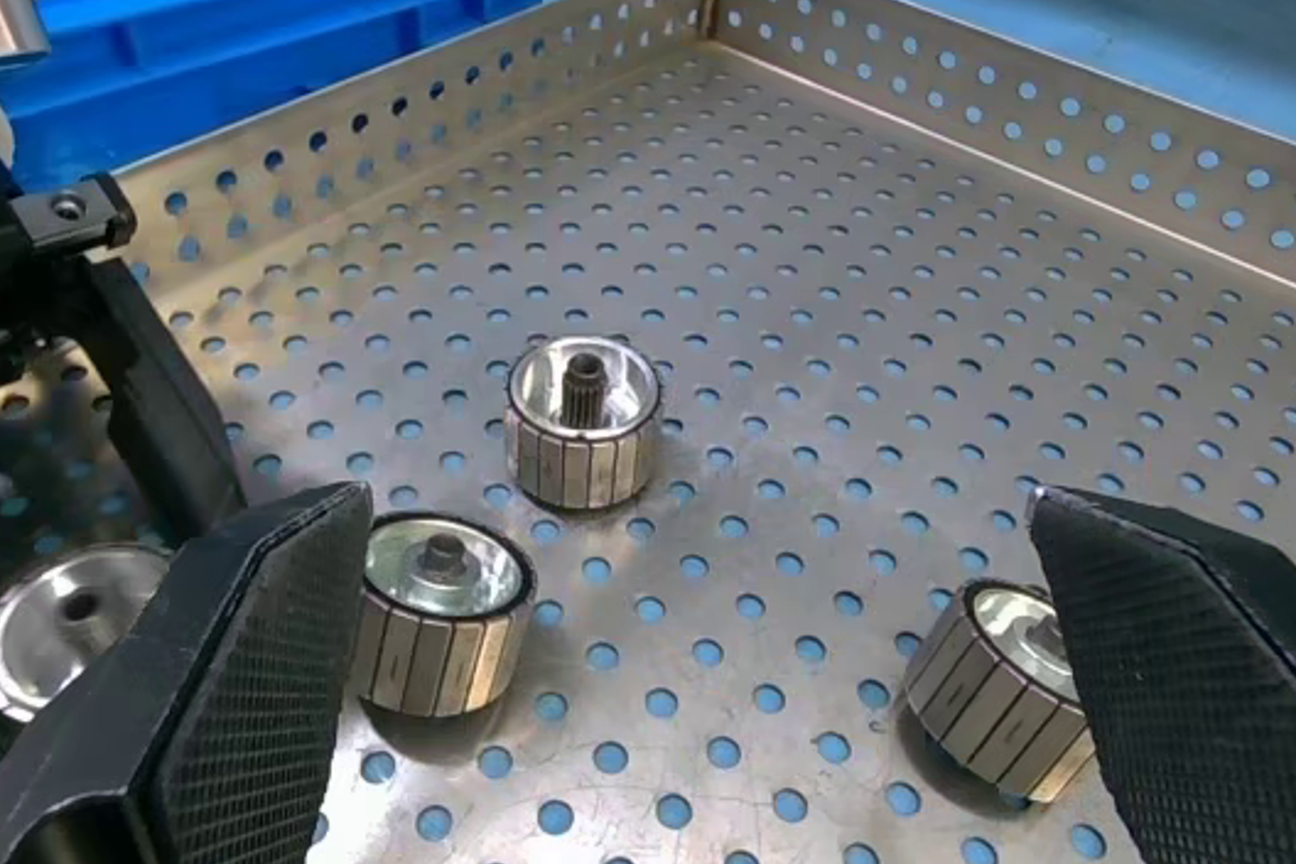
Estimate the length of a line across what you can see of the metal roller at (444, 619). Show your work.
Actual size ≈ 3.6 cm
Edges: (432, 714), (457, 520)
Size in the image = √((457 − 432)² + (714 − 520)²) = 196 px
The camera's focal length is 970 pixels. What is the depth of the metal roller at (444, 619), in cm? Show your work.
Distance = focal length × actual size ÷ size in the image = 970 × 3.6 ÷ 196 = 17.8 cm
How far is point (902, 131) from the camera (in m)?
0.345
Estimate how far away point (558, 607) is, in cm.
20.1
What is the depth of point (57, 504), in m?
0.210
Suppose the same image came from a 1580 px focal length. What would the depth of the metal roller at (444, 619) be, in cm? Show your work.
Distance = focal length × actual size ÷ size in the image = 1580 × 3.6 ÷ 196 = 29.0 cm
